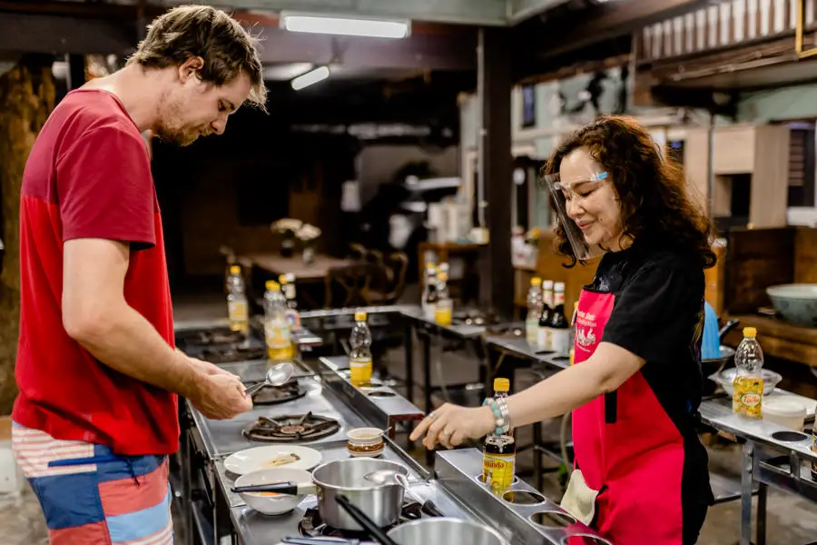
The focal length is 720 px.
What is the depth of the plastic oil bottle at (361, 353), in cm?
293.8
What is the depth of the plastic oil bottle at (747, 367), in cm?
279.1
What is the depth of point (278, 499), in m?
1.667
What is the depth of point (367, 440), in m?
1.945
